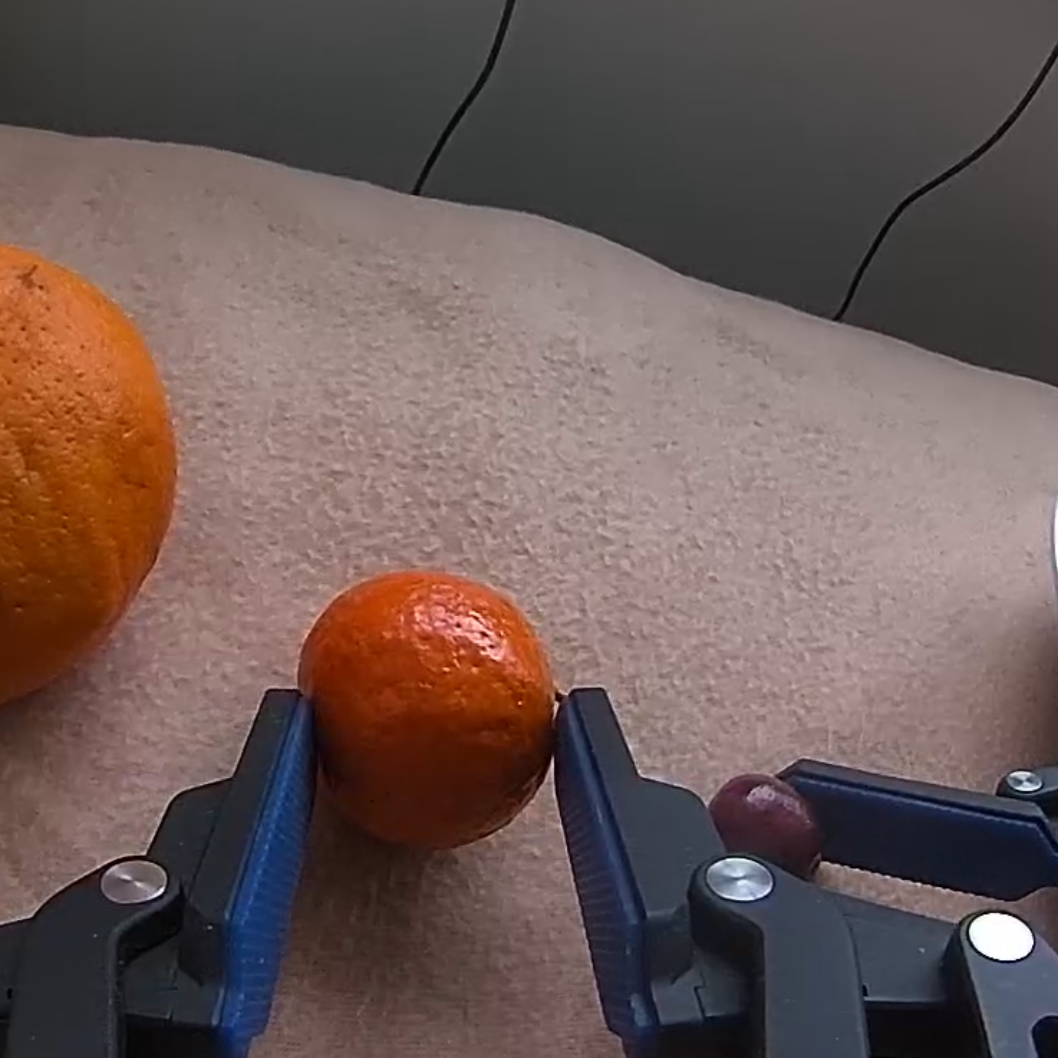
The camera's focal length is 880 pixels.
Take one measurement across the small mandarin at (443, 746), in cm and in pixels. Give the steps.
Real size ≈ 4.0 cm
Opposite edges: (397, 572), (469, 844)
Apparent size = sqrt((469 - 397)^2 + (844 - 572)^2) = 281 px
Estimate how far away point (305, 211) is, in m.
0.230
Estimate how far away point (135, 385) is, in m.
0.121
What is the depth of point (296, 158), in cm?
37.9
